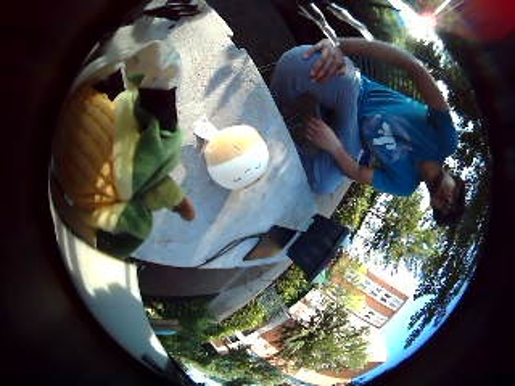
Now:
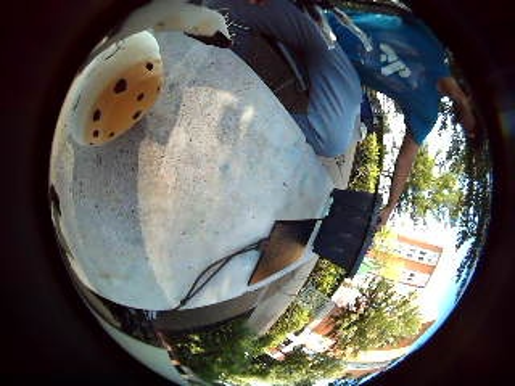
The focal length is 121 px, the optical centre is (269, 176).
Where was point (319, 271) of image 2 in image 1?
[284, 280]
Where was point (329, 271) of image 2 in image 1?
[293, 282]
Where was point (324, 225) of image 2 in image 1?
[301, 238]
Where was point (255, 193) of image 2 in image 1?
[269, 208]
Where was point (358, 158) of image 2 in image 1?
[351, 188]
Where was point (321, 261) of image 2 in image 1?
[288, 271]
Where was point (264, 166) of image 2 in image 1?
[279, 195]
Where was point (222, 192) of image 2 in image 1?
[257, 205]
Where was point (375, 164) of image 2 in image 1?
[365, 199]
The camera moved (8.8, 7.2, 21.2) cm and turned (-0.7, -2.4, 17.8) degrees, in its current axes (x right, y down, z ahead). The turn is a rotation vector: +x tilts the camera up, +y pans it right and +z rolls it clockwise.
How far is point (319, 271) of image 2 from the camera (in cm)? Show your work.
Match in image 1: (284, 280)
Lens distortion: too large to triangulate
Depth ≈ 317.2 cm
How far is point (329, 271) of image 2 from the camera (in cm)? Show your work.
Match in image 1: (293, 282)
Lens distortion: too large to triangulate
Depth ≈ 302.5 cm
